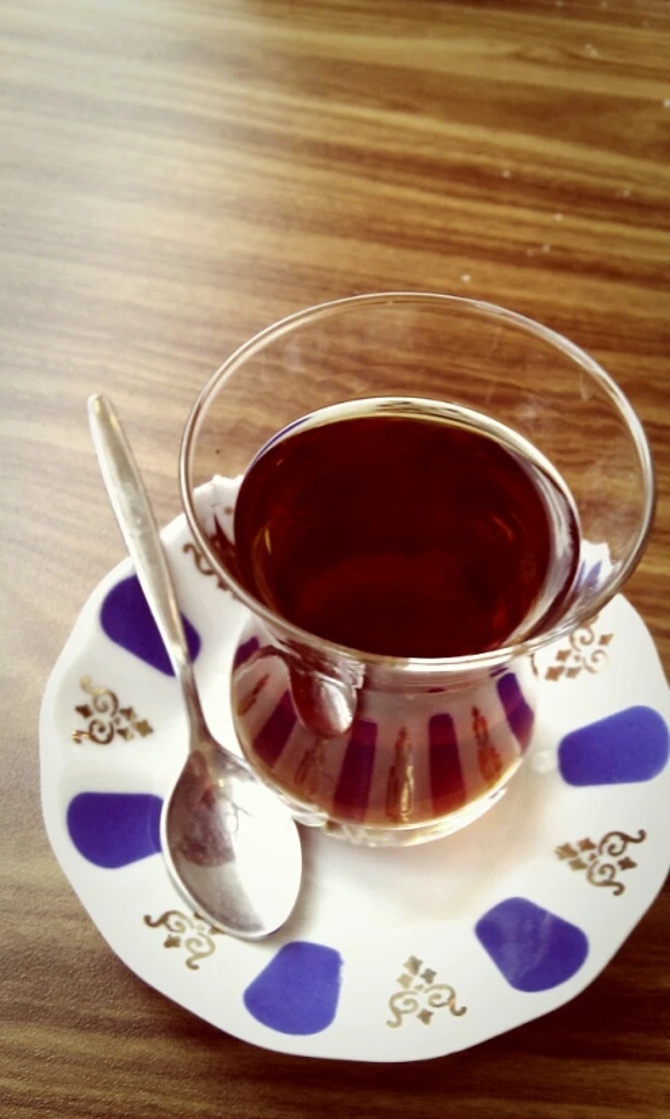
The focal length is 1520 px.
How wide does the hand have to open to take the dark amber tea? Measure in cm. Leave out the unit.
5.1
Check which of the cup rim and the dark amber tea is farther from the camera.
dark amber tea
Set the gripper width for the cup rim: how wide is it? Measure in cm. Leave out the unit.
6.3
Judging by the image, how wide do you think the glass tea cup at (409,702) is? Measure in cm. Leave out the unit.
6.4
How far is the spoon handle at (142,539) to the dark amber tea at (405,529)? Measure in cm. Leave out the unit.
4.3
